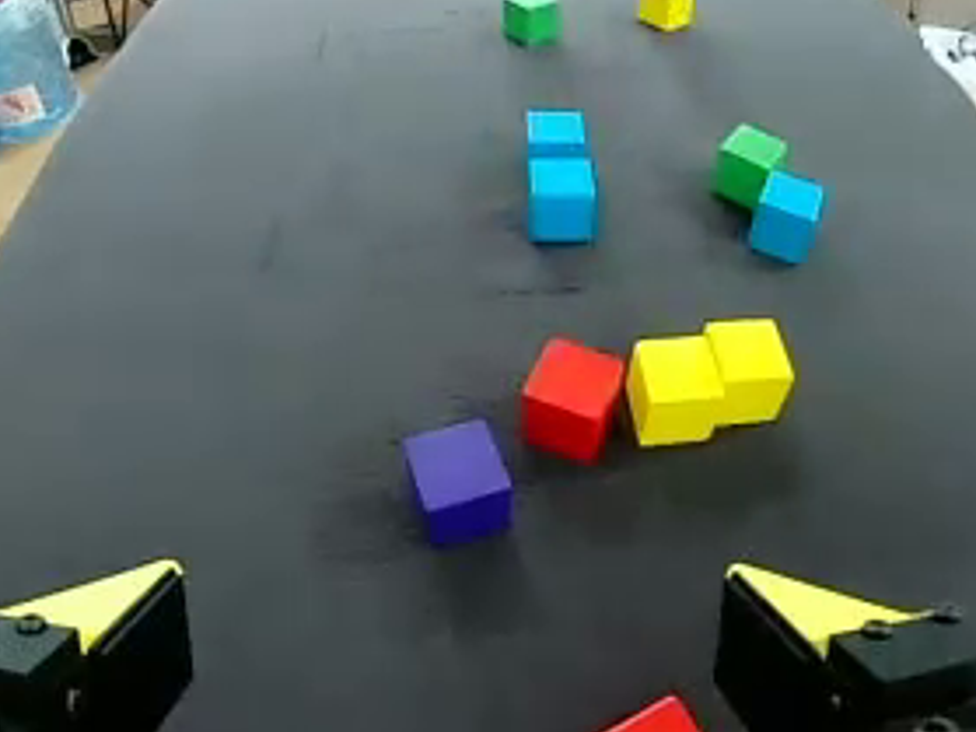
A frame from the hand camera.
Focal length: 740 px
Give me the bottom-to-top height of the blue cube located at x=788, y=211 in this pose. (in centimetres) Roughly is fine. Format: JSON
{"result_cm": 3}
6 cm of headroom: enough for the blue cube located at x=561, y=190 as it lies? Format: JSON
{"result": true}
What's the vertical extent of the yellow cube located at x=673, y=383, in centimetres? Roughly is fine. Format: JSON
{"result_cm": 3}
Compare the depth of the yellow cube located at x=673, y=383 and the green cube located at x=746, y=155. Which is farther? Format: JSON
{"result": "green cube"}
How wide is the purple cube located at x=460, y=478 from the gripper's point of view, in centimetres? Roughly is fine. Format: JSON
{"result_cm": 3}
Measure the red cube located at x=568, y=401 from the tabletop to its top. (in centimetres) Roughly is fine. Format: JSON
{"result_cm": 3}
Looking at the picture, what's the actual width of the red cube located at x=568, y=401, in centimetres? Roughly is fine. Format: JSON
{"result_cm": 3}
